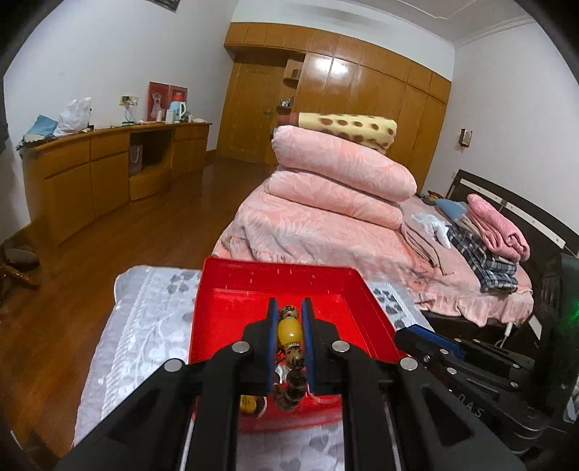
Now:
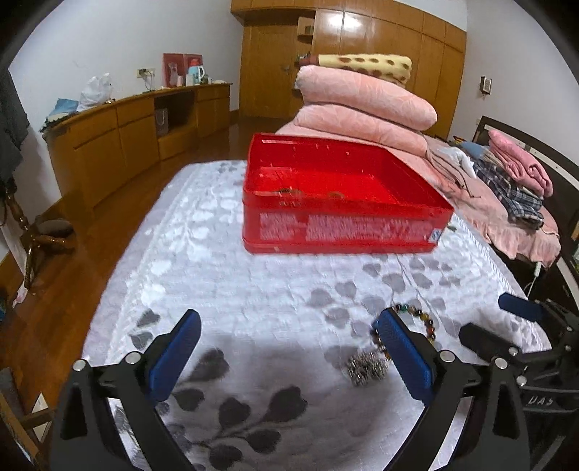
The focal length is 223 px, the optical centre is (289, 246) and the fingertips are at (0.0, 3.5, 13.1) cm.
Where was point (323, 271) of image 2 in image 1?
[270, 449]
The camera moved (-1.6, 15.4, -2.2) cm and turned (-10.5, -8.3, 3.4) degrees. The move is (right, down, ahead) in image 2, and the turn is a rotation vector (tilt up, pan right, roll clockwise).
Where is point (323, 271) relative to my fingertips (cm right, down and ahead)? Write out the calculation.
Match in image 1: (270, 449)
Lens distortion: too large to triangulate
Depth ~ 21.5 cm
Right of the camera = (x - centre x) * depth / focal length = (323 - 289) * 21.5 / 223 = 3.3 cm
Down from the camera = (y - centre y) * depth / focal length = (271 - 246) * 21.5 / 223 = 2.4 cm
Offset = (right, down, depth) - fingertips = (3.3, 2.4, 21.5) - (0.0, 3.5, 13.1) = (3.3, -1.1, 8.4) cm
Is that point where the fingertips would close? no
